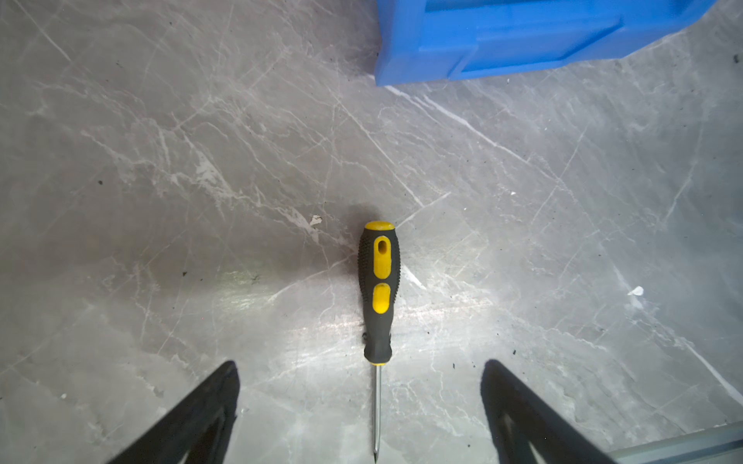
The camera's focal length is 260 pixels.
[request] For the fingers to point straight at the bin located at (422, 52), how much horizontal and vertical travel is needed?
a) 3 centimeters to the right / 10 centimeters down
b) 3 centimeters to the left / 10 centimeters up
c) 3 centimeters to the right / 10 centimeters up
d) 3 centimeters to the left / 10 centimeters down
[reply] c)
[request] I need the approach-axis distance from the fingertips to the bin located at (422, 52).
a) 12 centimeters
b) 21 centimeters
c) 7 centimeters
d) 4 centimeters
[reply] c)
